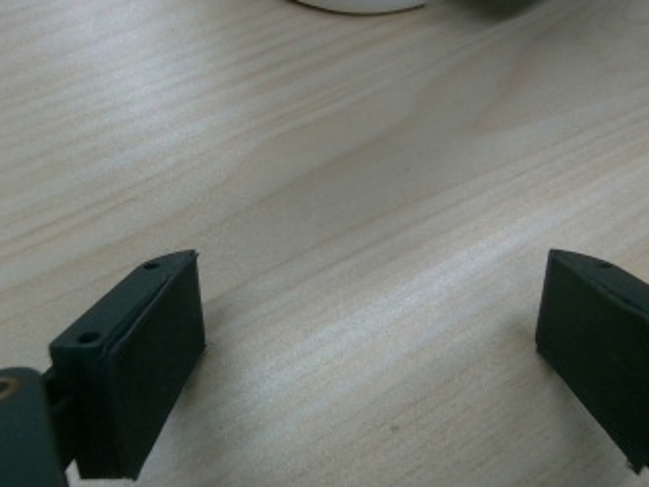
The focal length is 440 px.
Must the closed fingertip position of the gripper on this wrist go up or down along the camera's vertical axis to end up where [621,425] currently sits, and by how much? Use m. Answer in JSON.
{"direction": "down", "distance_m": 0.026}

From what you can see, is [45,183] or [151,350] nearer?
[151,350]

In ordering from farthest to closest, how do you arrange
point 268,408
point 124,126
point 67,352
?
point 124,126
point 268,408
point 67,352

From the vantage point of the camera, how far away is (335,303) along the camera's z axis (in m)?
0.124

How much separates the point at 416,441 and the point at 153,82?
5.86 inches

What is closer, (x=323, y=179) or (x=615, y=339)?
(x=615, y=339)

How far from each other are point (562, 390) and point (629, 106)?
114 millimetres

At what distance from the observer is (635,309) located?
0.232 ft

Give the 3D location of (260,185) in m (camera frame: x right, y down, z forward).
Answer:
(-0.020, -0.018, 0.139)

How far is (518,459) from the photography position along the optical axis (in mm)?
105

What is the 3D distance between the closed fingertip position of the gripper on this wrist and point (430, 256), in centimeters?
2.6

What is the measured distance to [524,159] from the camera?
0.148 meters

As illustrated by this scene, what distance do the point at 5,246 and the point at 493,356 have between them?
14.1 cm

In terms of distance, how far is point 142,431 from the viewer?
73 mm

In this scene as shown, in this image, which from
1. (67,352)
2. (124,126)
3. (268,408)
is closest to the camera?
(67,352)

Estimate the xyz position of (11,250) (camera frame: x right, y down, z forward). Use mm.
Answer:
(-90, 2, 127)

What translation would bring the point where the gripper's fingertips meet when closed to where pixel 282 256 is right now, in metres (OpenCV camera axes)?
(-0.025, -0.003, 0.018)

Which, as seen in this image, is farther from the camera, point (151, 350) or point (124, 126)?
point (124, 126)

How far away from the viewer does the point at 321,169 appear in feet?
0.464

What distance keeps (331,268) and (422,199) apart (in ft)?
0.125

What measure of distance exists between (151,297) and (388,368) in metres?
0.065

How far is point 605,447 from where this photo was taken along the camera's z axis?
101mm

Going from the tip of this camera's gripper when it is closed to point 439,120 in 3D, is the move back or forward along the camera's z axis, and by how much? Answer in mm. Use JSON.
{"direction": "forward", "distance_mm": 43}

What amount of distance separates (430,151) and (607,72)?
0.084 meters

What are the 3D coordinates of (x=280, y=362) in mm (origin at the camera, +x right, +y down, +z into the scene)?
(-11, 31, 116)

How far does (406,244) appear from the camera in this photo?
133mm

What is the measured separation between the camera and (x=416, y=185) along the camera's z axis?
14.3 cm
